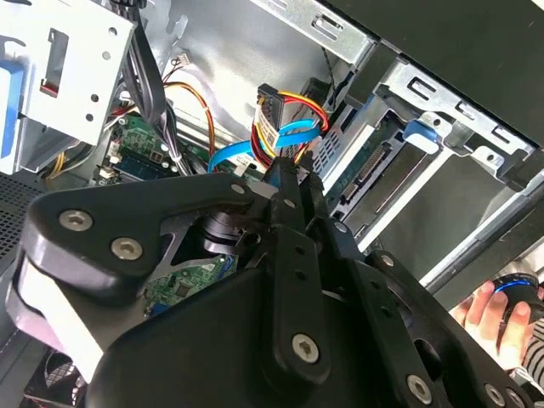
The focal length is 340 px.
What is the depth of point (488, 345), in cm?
39.4
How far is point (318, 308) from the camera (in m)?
0.074
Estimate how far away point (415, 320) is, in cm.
10.3
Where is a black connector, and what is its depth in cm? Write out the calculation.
Location: (273, 106)
Endpoints: (263, 110), (282, 101)
Size in pixels = √((282 − 263)² + (110 − 101)²) = 21 px
Actual size ≈ 1.2 cm
Distance from the camera = focal length × actual size / size in pixels = 340 × 1.2 / 21 = 19.4 cm
